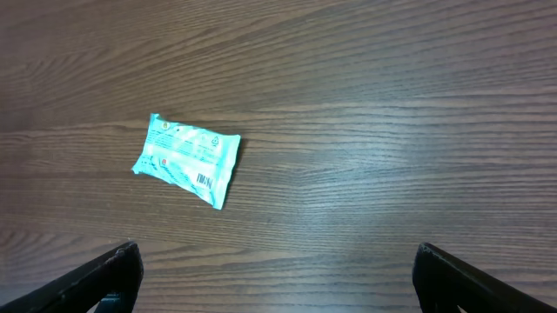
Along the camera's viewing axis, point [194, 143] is 0.335 m out.
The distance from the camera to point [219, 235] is 0.333 m.
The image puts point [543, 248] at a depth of 0.241 m.
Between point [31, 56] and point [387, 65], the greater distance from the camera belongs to point [31, 56].
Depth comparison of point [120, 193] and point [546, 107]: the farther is point [120, 193].
